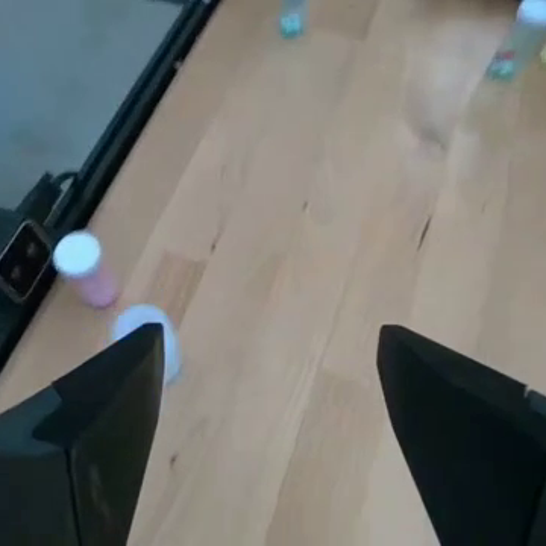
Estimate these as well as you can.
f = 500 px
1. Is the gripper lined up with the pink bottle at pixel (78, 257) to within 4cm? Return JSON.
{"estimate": false}
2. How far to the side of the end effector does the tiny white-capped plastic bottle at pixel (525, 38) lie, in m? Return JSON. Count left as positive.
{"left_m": -0.229}
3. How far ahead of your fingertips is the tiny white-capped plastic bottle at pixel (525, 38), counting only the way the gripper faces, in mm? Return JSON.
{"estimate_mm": 338}
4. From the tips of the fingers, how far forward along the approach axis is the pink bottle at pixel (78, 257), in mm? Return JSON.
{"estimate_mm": 172}
